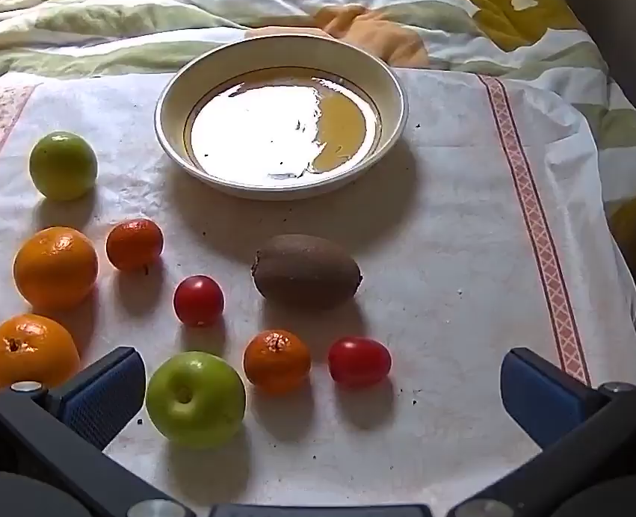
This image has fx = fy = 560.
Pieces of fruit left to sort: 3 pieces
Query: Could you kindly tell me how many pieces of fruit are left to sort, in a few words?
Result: 3 pieces
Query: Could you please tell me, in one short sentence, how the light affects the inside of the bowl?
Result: A bright white glare washes out much of the inside of the bowl.
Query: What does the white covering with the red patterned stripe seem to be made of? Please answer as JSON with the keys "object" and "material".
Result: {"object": "white covering with red patterned stripe", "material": "fabric"}
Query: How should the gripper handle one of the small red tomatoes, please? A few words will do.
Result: Grip gently to avoid squashing it.
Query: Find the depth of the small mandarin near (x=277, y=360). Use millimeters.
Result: 302 mm
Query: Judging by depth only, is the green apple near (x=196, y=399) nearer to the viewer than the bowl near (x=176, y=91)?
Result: yes
